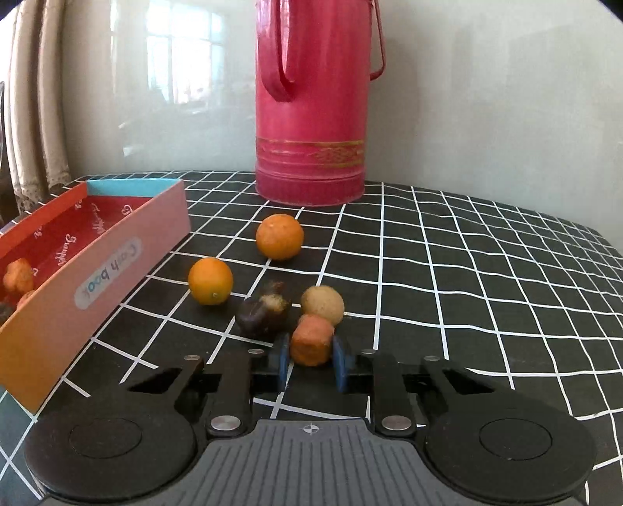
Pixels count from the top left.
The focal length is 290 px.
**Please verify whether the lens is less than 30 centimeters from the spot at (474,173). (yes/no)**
no

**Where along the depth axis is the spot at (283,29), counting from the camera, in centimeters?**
21.7

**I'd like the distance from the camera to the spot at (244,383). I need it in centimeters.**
7.4

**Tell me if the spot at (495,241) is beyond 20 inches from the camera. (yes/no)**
no

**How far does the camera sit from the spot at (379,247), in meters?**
0.266

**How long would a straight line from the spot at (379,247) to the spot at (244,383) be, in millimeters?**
216

